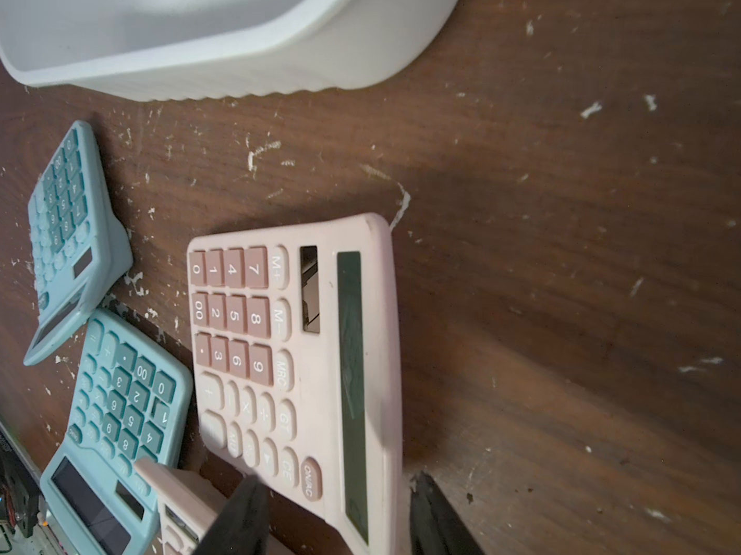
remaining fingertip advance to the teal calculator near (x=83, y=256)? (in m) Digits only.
0.163
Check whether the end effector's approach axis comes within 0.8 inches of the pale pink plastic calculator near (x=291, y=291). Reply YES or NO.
NO
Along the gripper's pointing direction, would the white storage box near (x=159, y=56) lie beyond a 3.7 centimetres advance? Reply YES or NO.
YES
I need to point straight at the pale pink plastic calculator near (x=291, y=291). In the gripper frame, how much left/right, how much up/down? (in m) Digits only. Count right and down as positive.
[-0.019, -0.025]
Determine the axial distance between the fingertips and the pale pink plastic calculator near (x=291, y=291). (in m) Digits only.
0.071
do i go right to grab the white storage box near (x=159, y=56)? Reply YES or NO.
NO
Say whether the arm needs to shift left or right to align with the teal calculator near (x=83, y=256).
left
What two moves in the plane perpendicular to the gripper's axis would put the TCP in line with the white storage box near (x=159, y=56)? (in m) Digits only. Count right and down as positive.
[-0.058, -0.103]
